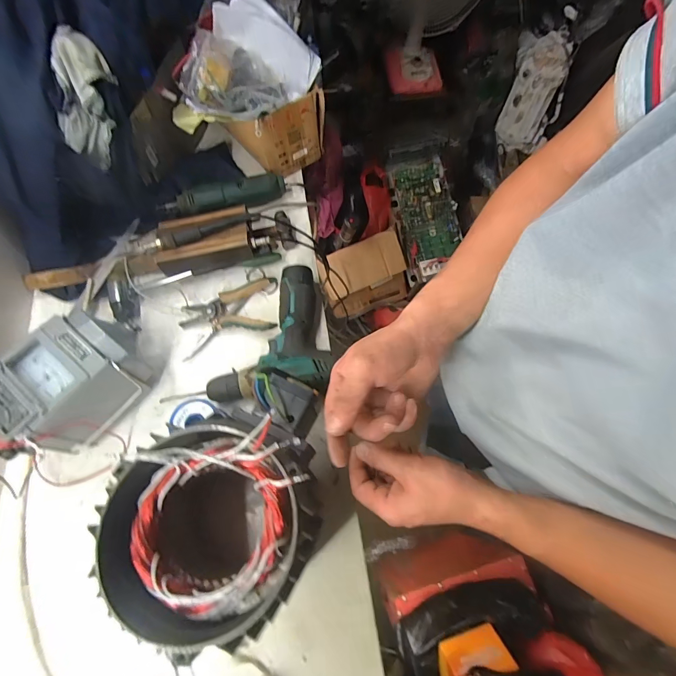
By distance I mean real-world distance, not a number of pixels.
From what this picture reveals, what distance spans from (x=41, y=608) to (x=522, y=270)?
661mm

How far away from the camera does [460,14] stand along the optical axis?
1.43 m

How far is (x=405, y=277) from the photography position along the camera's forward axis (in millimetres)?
1183

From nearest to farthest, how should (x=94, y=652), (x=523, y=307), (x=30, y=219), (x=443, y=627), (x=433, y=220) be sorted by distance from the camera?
(x=523, y=307), (x=94, y=652), (x=30, y=219), (x=443, y=627), (x=433, y=220)

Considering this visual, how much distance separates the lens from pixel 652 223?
22.1 cm

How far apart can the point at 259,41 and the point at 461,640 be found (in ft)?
3.39

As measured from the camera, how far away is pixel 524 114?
1.47 meters

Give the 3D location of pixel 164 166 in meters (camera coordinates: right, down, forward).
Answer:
(-0.301, -0.297, 0.641)

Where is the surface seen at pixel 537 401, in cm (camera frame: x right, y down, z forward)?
(17.5, 5.6, 32.6)

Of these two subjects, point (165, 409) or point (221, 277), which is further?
point (221, 277)

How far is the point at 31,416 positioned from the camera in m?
0.40

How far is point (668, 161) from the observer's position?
202 mm

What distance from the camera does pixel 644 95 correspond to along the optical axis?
0.25m

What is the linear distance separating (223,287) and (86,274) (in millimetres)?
219

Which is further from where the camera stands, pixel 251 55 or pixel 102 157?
pixel 251 55

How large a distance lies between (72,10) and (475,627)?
1085 mm

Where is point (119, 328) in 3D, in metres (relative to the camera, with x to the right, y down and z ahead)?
(-0.290, -0.012, 0.493)

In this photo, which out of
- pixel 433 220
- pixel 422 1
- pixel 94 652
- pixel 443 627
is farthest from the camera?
pixel 422 1

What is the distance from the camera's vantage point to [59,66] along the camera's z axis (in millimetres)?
445

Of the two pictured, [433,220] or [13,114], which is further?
[433,220]

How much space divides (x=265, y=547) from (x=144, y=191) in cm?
60.5

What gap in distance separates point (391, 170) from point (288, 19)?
657 mm

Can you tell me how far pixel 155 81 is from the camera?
525 millimetres
